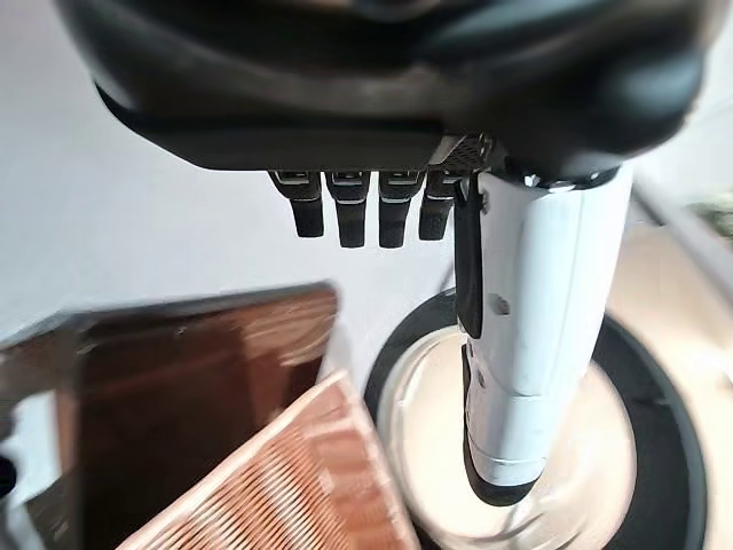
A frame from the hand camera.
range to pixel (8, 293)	46.6 centimeters
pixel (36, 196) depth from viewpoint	50.8 centimeters
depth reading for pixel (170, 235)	65.6 centimeters
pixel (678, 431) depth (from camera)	32.5 centimeters
